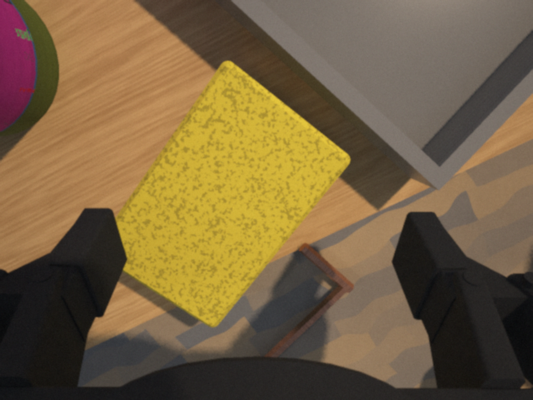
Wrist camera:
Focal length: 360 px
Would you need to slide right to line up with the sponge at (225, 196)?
No
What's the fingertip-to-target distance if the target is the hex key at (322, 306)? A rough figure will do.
7 cm
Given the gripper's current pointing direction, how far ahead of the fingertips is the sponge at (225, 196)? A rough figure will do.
2 cm
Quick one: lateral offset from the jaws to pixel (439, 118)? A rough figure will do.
Right 7 cm
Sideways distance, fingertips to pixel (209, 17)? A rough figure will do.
Left 2 cm
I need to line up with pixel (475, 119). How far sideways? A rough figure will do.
Right 8 cm
